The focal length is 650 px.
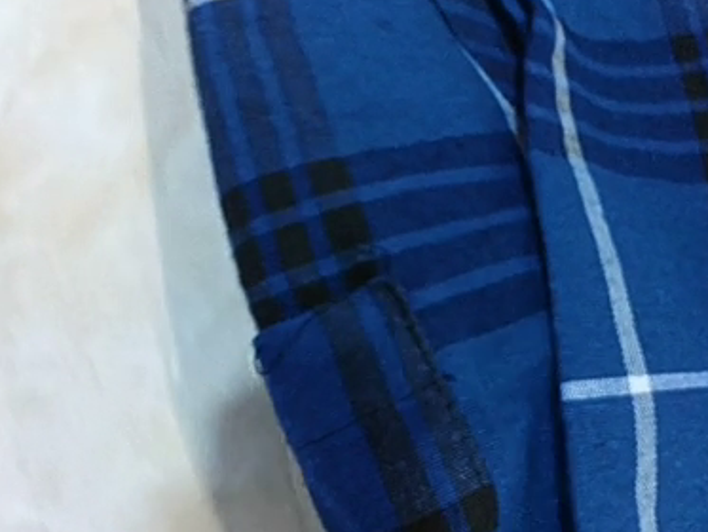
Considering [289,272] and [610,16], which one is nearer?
[289,272]

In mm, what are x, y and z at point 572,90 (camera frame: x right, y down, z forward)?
(49, -40, 136)

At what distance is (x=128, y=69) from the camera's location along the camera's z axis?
0.135 meters

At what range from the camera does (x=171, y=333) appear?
0.403ft

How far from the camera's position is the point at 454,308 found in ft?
0.394

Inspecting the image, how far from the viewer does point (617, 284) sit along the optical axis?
12.3 centimetres

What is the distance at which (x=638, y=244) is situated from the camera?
0.127 metres

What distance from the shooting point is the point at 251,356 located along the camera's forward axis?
0.123 metres

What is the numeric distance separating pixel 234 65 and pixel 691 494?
0.428ft

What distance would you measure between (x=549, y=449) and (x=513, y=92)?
0.250 feet

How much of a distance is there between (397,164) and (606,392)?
6.1 cm

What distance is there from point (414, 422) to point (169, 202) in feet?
0.226

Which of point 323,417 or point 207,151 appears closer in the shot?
point 323,417

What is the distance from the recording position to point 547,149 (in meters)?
0.130

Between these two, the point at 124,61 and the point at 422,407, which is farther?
the point at 124,61

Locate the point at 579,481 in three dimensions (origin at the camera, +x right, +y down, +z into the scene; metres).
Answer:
(0.041, 0.040, 0.110)

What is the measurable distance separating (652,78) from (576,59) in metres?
0.021

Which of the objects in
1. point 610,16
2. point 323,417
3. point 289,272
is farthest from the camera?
point 610,16

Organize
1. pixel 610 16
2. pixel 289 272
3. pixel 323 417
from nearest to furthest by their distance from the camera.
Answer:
pixel 323 417 < pixel 289 272 < pixel 610 16

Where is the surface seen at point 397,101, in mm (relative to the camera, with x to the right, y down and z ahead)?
(9, -34, 132)

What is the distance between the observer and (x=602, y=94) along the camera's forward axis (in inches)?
5.45

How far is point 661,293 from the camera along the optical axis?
0.407 ft

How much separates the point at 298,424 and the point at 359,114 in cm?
6.6
